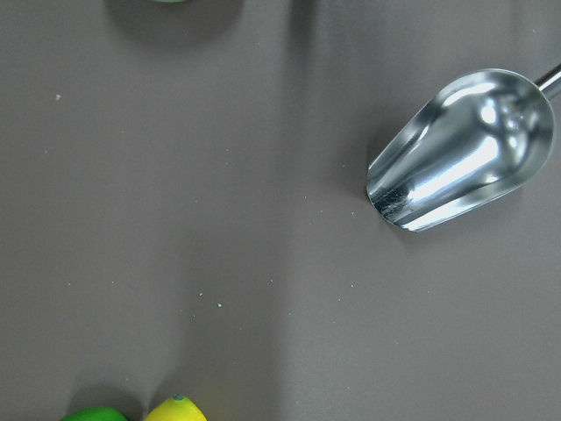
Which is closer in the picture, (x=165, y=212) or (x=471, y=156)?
(x=471, y=156)

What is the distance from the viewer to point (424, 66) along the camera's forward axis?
35.8cm

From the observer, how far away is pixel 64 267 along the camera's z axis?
37.8 centimetres

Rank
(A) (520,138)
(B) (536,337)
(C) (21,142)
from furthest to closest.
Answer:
(C) (21,142) > (B) (536,337) > (A) (520,138)

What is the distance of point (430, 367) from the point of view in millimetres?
347

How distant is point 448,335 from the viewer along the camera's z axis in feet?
1.138

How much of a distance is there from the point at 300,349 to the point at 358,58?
0.866 ft

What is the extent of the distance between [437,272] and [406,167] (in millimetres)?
95

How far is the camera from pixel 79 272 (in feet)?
1.235

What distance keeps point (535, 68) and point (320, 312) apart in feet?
0.928

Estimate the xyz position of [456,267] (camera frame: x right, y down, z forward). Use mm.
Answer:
(150, 51, 349)

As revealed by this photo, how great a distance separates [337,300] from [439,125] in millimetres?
169

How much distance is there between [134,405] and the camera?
36.7cm

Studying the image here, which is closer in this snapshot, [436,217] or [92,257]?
[436,217]

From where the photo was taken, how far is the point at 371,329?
35.3 centimetres

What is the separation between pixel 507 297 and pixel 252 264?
22.0cm

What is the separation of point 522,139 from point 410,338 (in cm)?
18.7

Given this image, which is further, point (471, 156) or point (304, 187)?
point (304, 187)

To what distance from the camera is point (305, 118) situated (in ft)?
1.197

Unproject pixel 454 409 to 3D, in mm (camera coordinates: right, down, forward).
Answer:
(147, 170, 344)

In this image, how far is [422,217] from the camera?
0.334 metres

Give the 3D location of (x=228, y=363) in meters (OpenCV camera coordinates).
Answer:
(-0.047, 0.138, 0.362)

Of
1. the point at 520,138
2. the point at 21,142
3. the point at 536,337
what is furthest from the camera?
the point at 21,142
